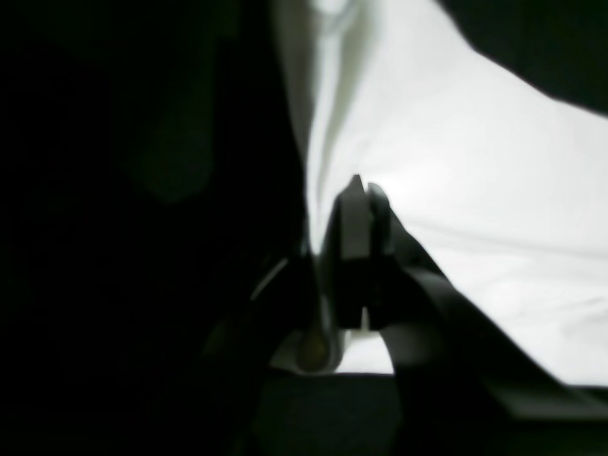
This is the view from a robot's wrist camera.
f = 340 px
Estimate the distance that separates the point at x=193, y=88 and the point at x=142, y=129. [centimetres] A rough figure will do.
~3 centimetres
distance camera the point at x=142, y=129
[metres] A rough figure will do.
~0.14 metres
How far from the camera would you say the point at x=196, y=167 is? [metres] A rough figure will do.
~0.15 metres
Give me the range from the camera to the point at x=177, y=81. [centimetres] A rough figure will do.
~14 centimetres
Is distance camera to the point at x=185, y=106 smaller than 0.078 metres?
no
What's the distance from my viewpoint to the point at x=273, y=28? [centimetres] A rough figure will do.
~15 centimetres
